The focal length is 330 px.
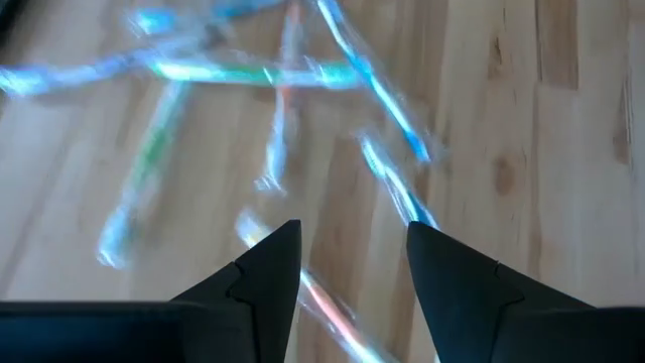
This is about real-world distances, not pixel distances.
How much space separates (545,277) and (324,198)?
0.641ft

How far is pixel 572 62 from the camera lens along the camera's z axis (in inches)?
12.73

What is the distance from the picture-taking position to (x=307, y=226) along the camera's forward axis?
274 millimetres

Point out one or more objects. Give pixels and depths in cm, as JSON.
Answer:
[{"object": "wrapped brushes", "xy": [373, 165], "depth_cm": 28.6}]

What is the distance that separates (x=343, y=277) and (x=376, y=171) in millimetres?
94

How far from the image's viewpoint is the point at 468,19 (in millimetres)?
333

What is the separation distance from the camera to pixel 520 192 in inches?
11.25

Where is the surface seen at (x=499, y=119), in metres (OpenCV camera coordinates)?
(0.164, -0.060, 0.304)

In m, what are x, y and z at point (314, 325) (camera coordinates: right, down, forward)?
(-0.007, 0.110, 0.253)

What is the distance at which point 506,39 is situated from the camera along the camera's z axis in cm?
32.8

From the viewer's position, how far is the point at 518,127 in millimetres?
302

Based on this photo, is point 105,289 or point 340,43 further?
point 340,43

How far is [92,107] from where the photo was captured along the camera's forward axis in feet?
0.973

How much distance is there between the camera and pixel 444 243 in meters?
0.086

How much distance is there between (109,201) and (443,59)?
1.092ft

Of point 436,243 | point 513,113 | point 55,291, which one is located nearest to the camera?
point 436,243

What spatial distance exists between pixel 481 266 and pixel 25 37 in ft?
1.420

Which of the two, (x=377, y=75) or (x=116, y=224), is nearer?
(x=116, y=224)
